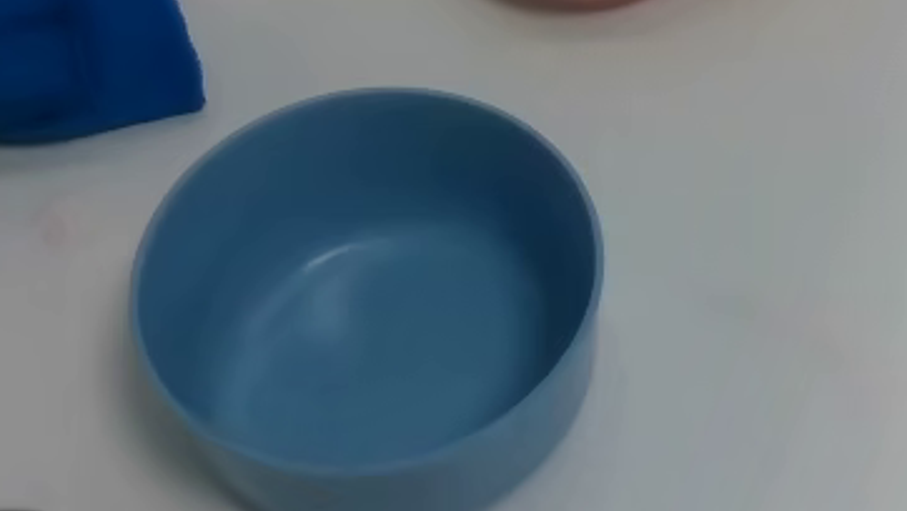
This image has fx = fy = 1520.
Would you mind estimating how wide the blue bowl @ (372, 306) is? Write "NOT_FOUND" for anything that's not in the picture. 116 millimeters
